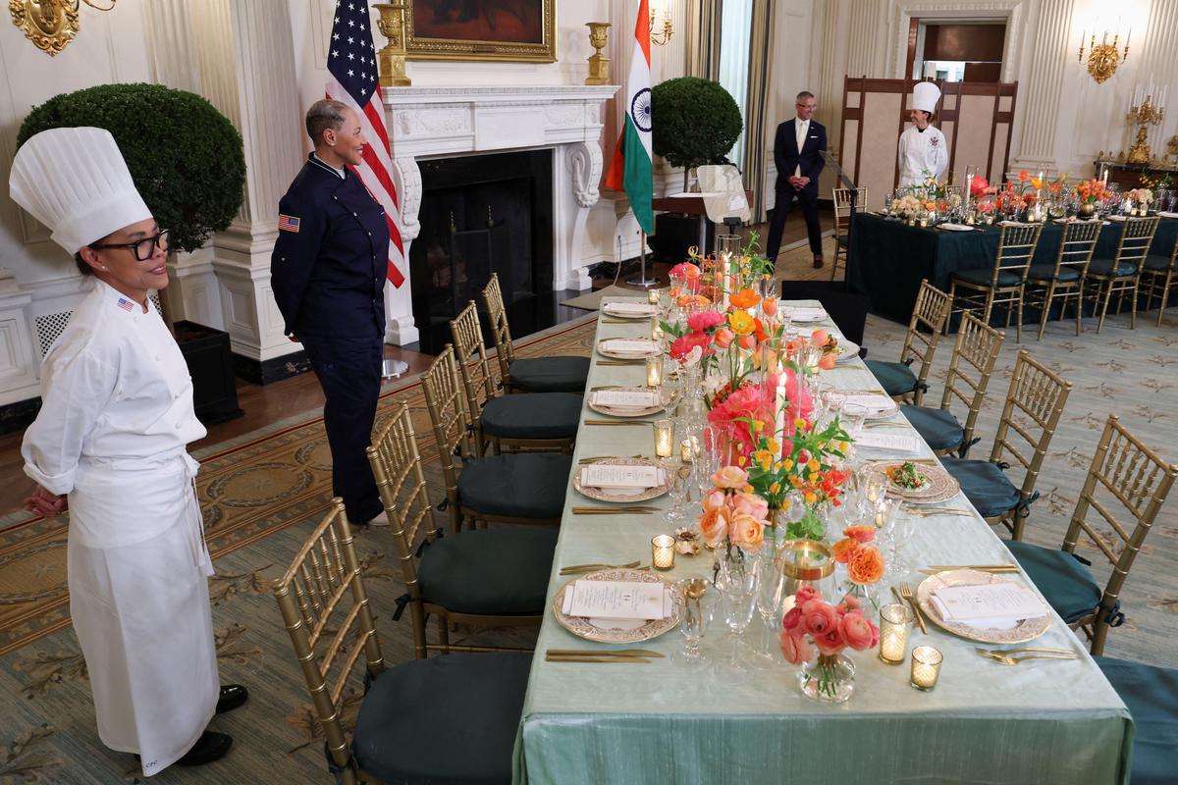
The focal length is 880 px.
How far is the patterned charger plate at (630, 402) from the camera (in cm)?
305.5
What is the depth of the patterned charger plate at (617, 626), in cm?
187.1
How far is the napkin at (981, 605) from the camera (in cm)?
190.7
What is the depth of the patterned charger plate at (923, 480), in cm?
244.7
